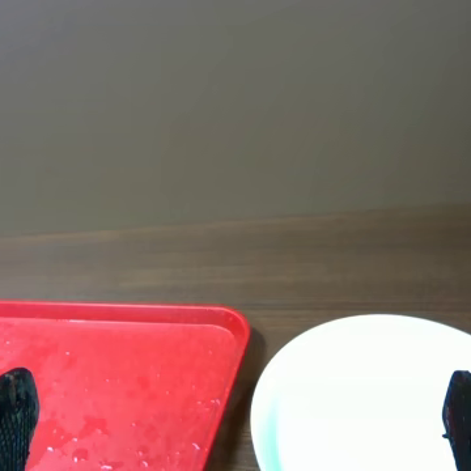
Q: How far must the arm move sideways so the gripper is aligned with the plate located at <353, 383>?
A: Measured left/right from the fingertips, the plate located at <353, 383> sits 8cm to the right.
Q: Which way to the tray located at <132, 365> from the tool tip, left or right?
A: Horizontally, the tray located at <132, 365> is offset from the gripper to the left.
Q: Along the approach axis only, how far from the fingertips to the tray located at <132, 365>?
A: The gripper's remaining advance to be level with the tray located at <132, 365> is 23cm.
Q: How far in front of the end effector tip, along its axis, is the plate located at <353, 383>?
A: The along-axis distance from the fingertips to the plate located at <353, 383> works out to 17cm.
